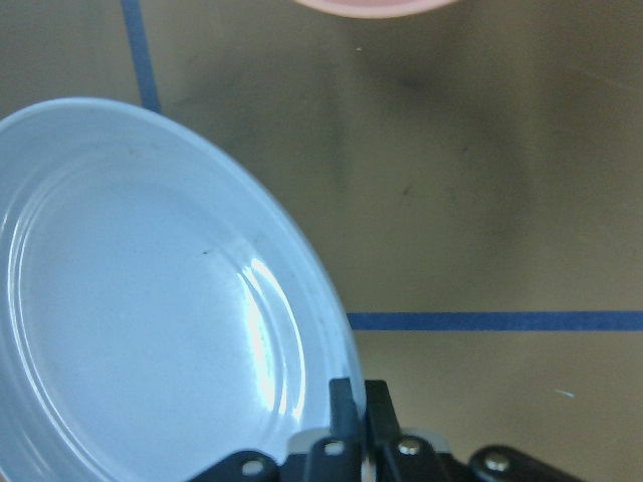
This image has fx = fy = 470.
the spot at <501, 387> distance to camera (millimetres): 234
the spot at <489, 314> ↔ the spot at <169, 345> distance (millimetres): 152
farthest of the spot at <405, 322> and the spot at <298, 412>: spot at <405, 322>
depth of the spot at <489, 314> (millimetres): 226
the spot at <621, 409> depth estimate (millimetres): 224
